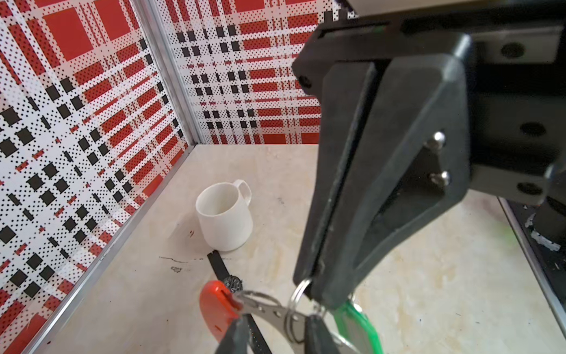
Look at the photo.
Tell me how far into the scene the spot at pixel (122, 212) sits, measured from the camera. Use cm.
~63.5 centimeters
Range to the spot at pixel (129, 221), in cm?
~62.4 centimeters
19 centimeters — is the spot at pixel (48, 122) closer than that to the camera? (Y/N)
N
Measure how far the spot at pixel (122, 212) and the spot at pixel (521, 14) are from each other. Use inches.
~28.4 inches
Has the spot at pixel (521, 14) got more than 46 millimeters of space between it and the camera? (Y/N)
Y
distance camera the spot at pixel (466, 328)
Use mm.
~360 millimeters
